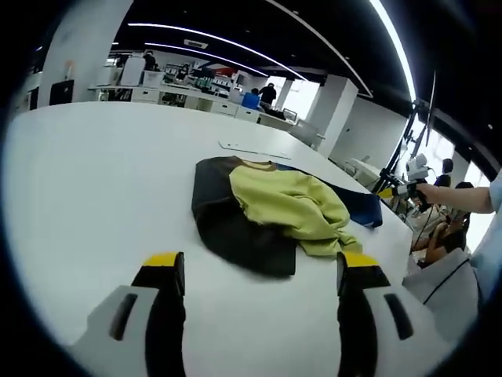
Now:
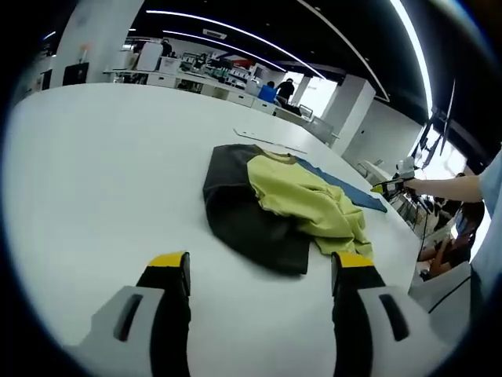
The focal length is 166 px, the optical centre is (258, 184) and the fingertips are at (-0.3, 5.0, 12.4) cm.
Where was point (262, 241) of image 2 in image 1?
[250, 248]
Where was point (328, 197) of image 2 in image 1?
[309, 201]
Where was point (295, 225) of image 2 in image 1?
[280, 231]
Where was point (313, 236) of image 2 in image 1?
[298, 240]
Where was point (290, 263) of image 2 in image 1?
[278, 266]
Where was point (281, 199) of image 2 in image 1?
[263, 208]
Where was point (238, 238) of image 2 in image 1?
[229, 248]
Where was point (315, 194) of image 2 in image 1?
[296, 199]
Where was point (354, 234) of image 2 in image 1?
[337, 234]
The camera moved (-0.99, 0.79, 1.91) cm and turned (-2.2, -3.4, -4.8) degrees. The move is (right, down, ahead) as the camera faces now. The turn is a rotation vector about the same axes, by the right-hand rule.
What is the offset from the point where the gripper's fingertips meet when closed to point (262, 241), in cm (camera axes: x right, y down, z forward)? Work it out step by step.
Same point in image 1: (250, 248)
Lens distortion: small
Without the rotation = (250, 248) rotated by (2.2, 3.4, 4.8) degrees = (255, 240)
Shift in x = 255 - 262 = -7 px, too small to triangulate
Depth: about 18.1 cm
Right of the camera: about 0.4 cm
Down from the camera: about 6.5 cm
From the fingertips = (right, down, depth) - fingertips = (0.4, 6.5, 18.1) - (-0.3, 5.0, 12.4) = (0.7, 1.5, 5.7) cm
Would closing now pinch that exact spot? no
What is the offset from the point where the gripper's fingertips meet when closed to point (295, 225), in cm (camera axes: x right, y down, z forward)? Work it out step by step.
Same point in image 1: (280, 231)
Lens distortion: small
Without the rotation = (280, 231) rotated by (2.2, 3.4, 4.8) degrees = (286, 227)
Shift in x = 286 - 295 = -9 px, too small to triangulate
Depth: about 21.9 cm
Right of the camera: about 5.0 cm
Down from the camera: about 5.6 cm
From the fingertips = (right, down, depth) - fingertips = (5.0, 5.6, 21.9) - (-0.3, 5.0, 12.4) = (5.3, 0.6, 9.5) cm
Would closing now pinch that exact spot? no
